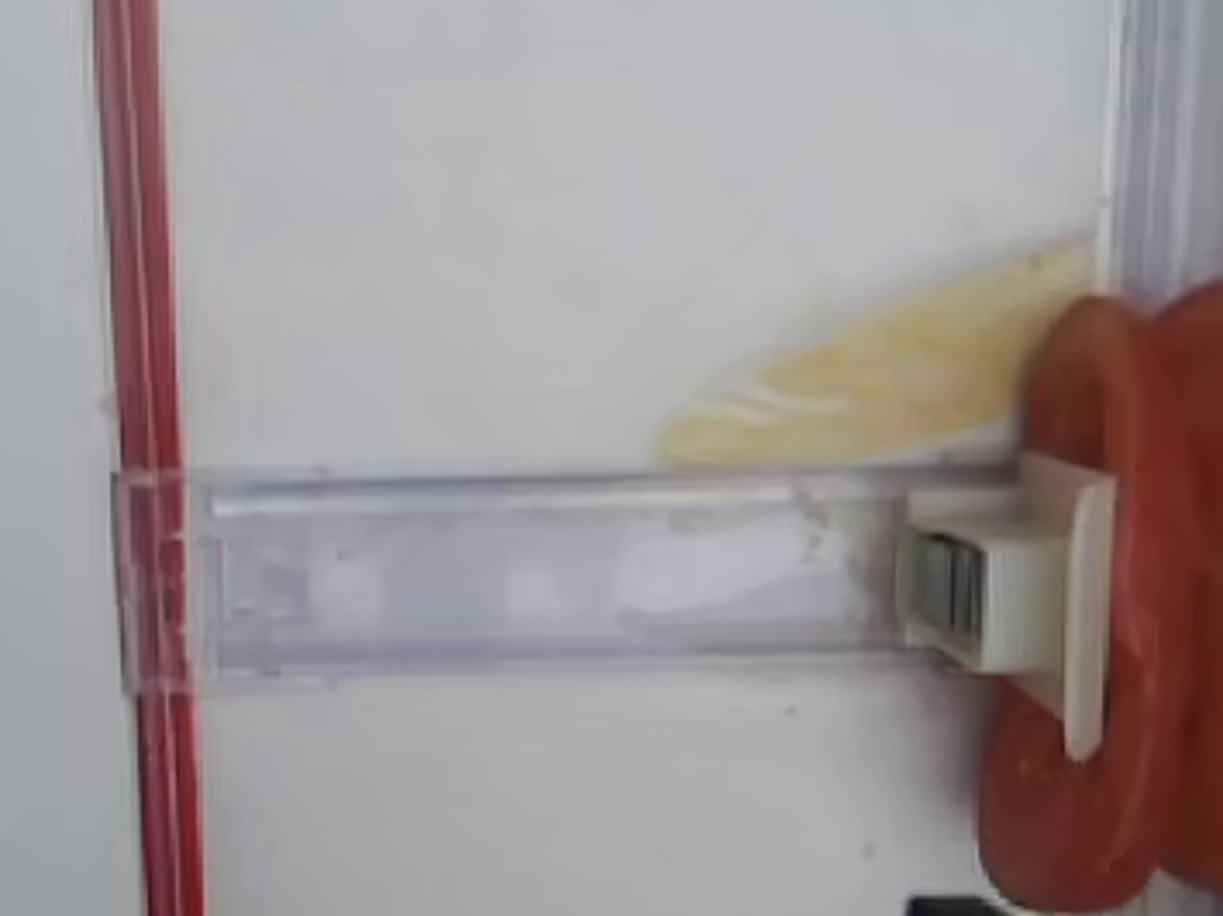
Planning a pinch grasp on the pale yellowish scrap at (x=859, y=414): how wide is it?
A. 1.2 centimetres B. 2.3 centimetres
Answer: B
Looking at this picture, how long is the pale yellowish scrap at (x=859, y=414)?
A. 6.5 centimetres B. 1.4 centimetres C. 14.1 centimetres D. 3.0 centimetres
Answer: A
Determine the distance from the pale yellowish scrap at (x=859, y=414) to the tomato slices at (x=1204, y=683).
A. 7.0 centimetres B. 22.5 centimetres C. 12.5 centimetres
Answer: A
